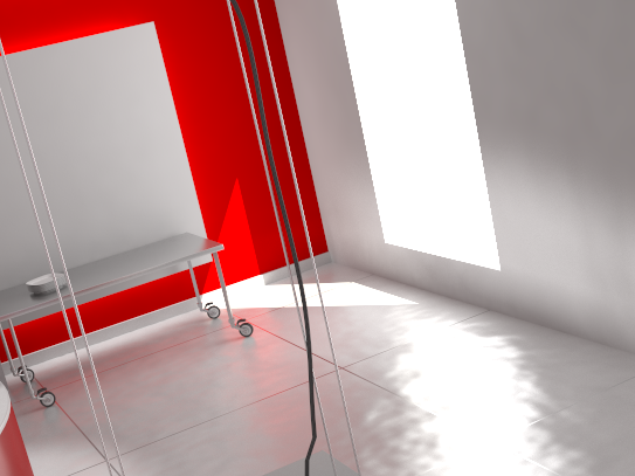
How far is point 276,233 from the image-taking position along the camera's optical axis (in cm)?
837

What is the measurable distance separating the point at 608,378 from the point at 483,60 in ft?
6.32

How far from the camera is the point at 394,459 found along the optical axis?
4937 mm

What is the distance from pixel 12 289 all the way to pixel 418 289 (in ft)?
9.28

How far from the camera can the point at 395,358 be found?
620 cm

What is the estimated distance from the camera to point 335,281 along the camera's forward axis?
805 cm

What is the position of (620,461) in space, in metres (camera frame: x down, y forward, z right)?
(0.97, 4.48, 1.31)

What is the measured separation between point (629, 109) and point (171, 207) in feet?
12.0

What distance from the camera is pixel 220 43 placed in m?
7.96

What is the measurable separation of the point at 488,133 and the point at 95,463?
115 inches

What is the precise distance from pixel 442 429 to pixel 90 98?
362 centimetres

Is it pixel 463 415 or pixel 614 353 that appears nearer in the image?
pixel 463 415

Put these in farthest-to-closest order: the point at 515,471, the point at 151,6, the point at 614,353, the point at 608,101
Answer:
the point at 151,6, the point at 614,353, the point at 608,101, the point at 515,471

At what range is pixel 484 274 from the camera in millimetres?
6606

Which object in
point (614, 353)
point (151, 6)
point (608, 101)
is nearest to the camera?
point (608, 101)

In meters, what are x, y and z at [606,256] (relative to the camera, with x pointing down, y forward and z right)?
(0.10, 5.51, 1.53)

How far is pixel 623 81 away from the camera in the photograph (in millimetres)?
5029

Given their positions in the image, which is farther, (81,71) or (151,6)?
(151,6)

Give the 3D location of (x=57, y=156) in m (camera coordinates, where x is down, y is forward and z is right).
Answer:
(-0.57, 7.20, -1.81)

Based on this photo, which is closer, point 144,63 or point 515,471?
point 515,471

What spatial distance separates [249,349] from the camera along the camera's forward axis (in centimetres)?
692

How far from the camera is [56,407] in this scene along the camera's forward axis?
21.7 ft

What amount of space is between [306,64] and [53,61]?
1.93 m
